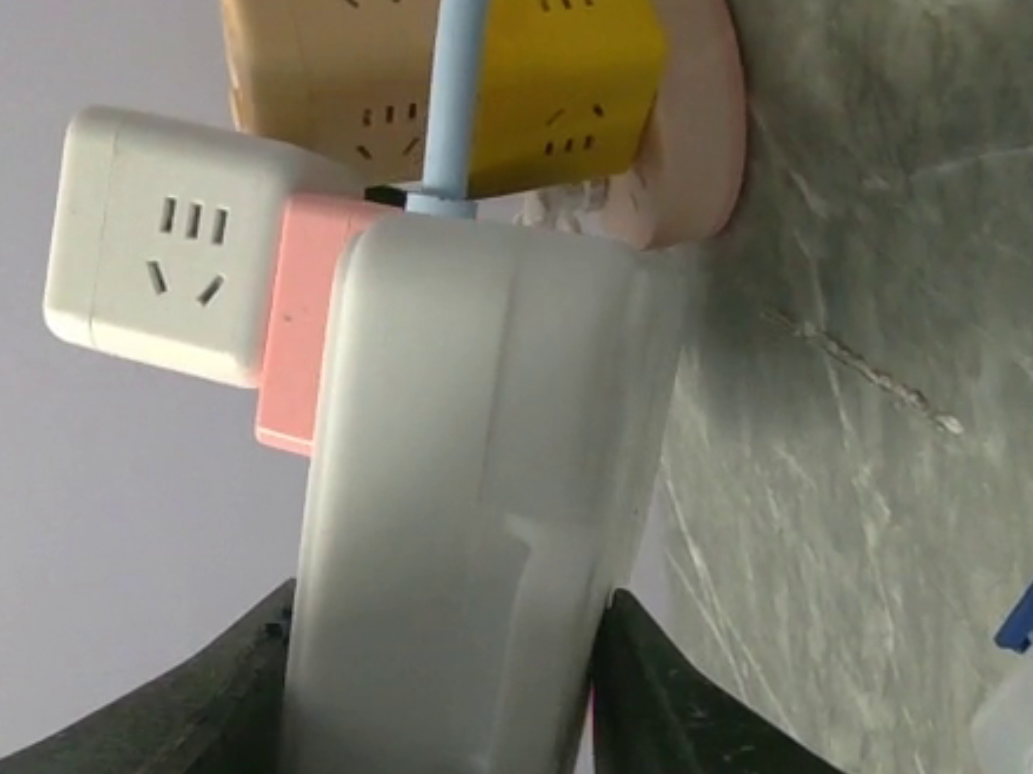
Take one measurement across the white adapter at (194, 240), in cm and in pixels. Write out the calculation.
Actual size ≈ 5.2 cm
Opposite edges: (162, 368), (223, 131)
Size in pixels = √((223 - 162)² + (368 - 131)²) = 245 px
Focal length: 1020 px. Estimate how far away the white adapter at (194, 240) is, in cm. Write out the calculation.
Depth = focal length · actual size / size in pixels = 1020 · 5.2 / 245 = 21.6 cm
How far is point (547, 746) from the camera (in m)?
0.108
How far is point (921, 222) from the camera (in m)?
0.244
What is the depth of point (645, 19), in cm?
28.6
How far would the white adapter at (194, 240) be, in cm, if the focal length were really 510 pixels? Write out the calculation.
Depth = focal length · actual size / size in pixels = 510 · 5.2 / 245 = 10.8 cm
